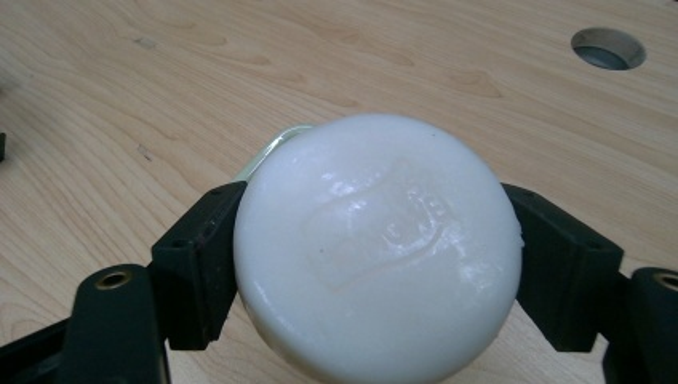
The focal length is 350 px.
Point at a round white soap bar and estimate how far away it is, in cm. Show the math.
Pixel: (379, 244)
Opposite edges: (235, 249), (520, 249)
Size in pixels = 520 - 235 = 285 px
Actual size ≈ 6.1 cm
Depth = focal length * actual size / size in pixels = 350 * 6.1 / 285 = 7.5 cm
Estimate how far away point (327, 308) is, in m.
0.067
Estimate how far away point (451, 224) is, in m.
0.073
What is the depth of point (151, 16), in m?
0.321
